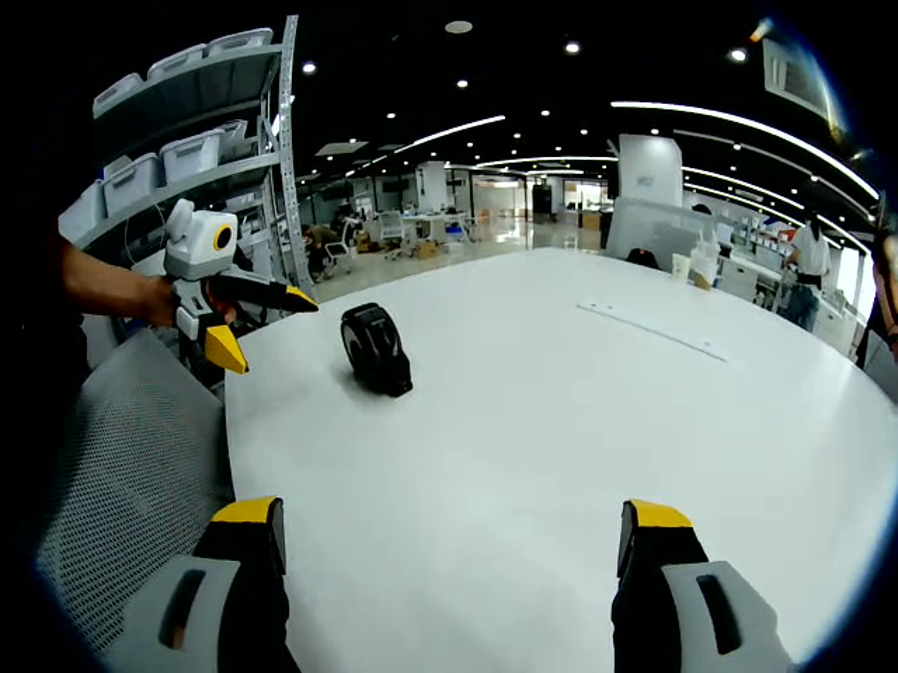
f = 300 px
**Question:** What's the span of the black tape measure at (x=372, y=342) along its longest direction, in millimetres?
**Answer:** 104 mm

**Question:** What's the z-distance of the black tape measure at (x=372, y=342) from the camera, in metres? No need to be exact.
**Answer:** 0.29 m

